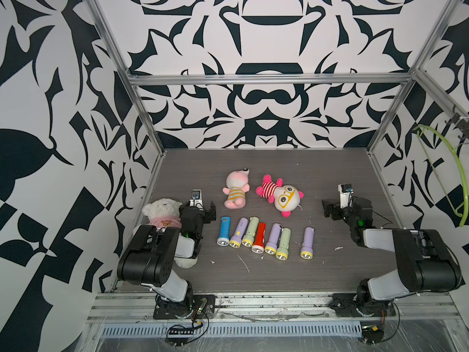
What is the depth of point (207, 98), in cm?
102.7
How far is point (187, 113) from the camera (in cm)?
108.9
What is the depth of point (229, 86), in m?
0.989
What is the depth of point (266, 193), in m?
0.996
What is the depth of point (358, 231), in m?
0.723
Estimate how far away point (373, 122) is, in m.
1.144
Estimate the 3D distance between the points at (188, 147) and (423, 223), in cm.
118.6
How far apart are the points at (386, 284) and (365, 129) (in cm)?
82.0
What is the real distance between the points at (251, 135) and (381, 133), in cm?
68.6
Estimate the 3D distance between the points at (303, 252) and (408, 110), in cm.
77.7
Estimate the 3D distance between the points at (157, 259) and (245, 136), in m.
0.846
